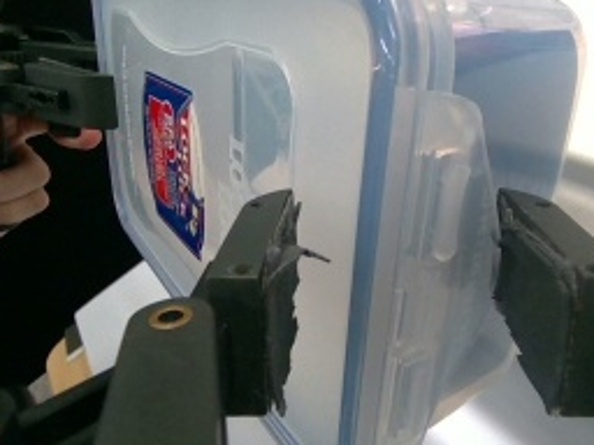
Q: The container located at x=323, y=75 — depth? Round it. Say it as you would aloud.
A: Nine centimetres
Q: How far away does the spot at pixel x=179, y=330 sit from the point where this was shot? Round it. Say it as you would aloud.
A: Seven centimetres
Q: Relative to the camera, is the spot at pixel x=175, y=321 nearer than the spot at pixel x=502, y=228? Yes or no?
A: Yes
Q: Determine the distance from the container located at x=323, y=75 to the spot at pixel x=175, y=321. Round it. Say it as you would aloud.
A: Five centimetres
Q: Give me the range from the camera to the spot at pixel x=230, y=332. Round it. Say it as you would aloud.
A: Seven centimetres
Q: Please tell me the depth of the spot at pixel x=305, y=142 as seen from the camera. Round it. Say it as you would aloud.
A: Ten centimetres
